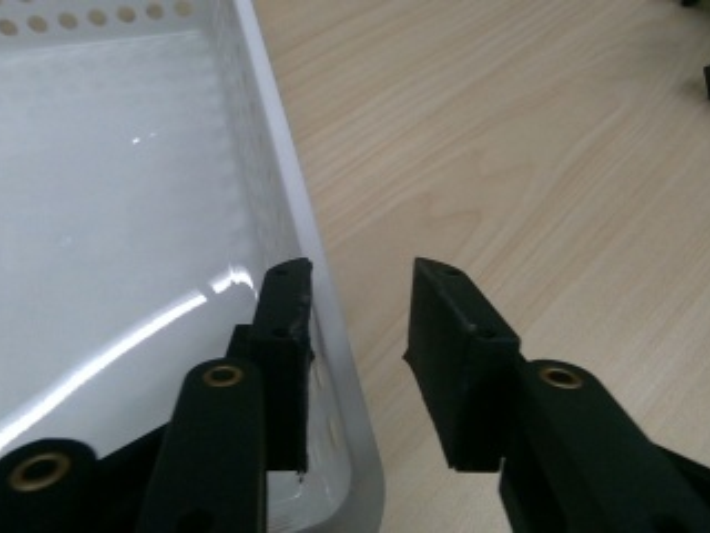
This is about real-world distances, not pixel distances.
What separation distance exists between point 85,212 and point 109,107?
0.194 ft

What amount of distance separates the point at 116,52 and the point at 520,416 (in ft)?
0.84

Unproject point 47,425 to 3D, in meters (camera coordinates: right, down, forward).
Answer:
(-0.105, 0.055, 0.156)

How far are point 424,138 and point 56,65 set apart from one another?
0.19 m

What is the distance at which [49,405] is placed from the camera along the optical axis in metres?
0.16

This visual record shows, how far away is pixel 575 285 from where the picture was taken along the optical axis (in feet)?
0.68

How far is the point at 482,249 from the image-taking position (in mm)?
210

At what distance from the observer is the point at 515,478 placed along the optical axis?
7.4 centimetres

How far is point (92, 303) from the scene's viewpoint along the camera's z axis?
6.98 inches

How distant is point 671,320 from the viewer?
0.20 meters

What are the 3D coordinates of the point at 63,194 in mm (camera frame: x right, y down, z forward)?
(-126, -31, 197)

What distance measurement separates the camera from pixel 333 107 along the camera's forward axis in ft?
0.78

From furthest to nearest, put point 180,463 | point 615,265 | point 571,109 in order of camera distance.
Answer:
point 571,109
point 615,265
point 180,463

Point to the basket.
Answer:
(287,212)

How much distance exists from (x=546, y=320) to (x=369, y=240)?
0.08 meters

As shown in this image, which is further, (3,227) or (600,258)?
(600,258)

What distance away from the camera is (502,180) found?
228mm

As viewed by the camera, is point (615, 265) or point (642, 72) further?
point (642, 72)
